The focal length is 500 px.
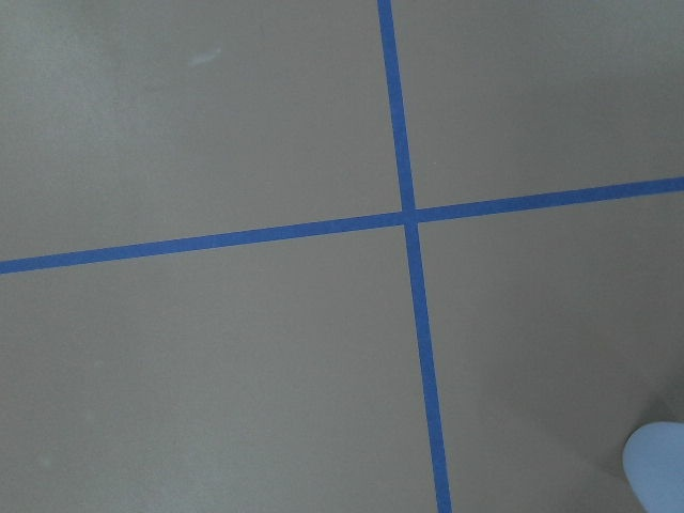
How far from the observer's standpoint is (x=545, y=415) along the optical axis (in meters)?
0.36

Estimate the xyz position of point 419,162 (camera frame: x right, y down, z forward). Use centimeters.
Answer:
(5.7, -7.2, 36.9)

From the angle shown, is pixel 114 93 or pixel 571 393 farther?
pixel 114 93

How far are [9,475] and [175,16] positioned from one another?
15.19 inches

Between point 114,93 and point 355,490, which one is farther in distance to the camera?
point 114,93

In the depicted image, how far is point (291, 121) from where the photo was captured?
37.8cm

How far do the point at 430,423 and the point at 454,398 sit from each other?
0.03 meters

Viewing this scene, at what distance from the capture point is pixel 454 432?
14.25 inches

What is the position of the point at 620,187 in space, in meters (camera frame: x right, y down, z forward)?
(0.199, -0.052, 0.355)

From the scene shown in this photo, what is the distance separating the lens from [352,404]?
14.53 inches

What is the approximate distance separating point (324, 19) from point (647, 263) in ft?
0.97

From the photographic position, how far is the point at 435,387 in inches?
14.33

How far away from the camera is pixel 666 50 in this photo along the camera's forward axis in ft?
1.16

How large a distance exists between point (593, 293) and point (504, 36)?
0.648 feet

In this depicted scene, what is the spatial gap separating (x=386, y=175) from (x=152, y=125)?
0.19 meters

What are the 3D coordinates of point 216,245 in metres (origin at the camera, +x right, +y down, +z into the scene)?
(-0.097, -0.011, 0.381)

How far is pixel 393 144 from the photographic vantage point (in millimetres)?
371

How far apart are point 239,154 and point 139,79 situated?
3.99 inches

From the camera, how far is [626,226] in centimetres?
35.4

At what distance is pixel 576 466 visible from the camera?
0.35m
